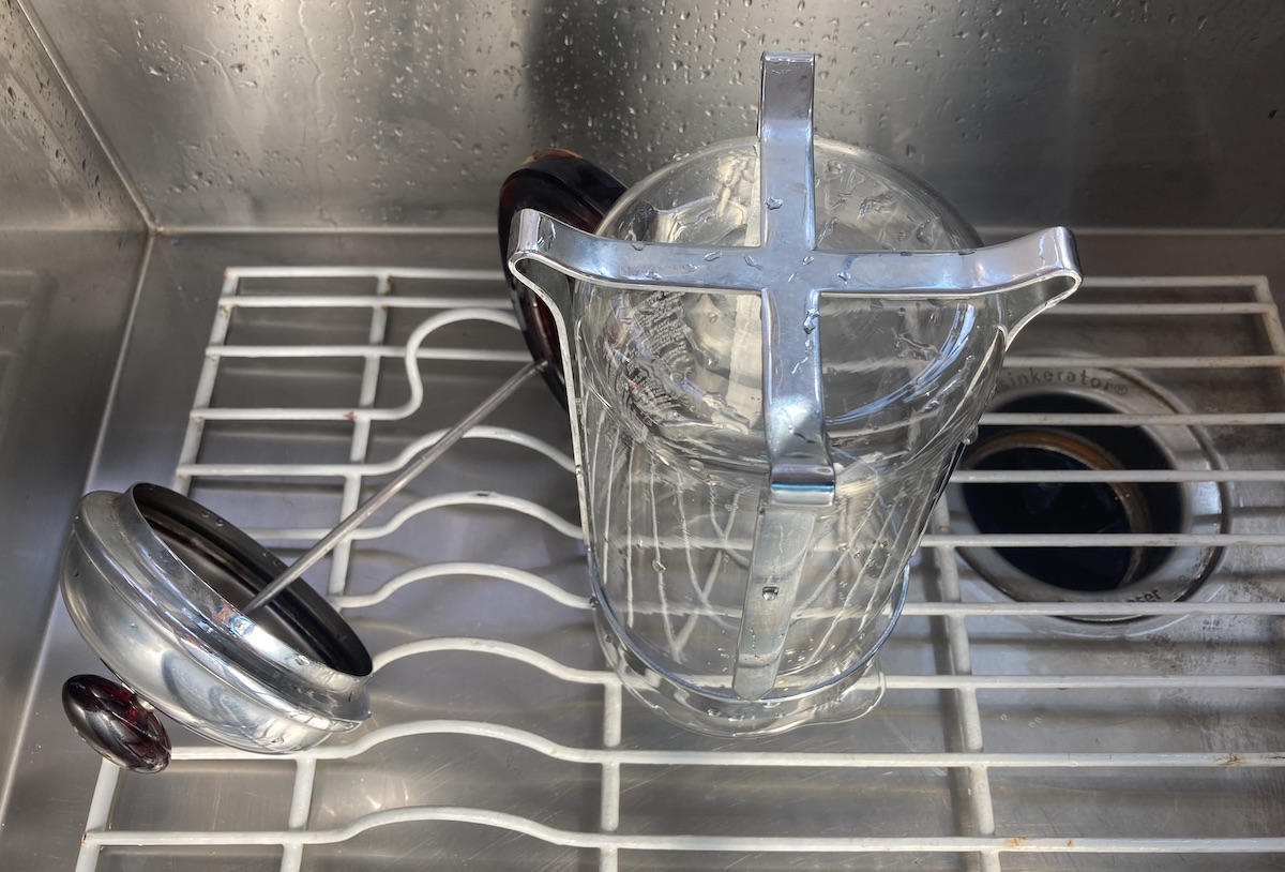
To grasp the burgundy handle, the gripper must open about 27 mm.
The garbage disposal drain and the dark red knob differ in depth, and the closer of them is the dark red knob.
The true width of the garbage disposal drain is 99 mm.
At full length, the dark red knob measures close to 36 mm.
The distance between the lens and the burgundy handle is 411 mm.
